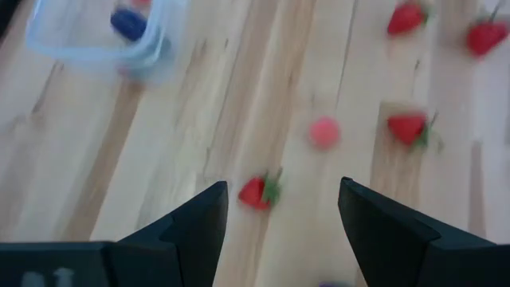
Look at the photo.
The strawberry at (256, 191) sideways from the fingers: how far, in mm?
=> 11mm to the left
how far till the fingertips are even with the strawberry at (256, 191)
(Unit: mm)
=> 108mm
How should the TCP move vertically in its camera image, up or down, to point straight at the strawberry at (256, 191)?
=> down
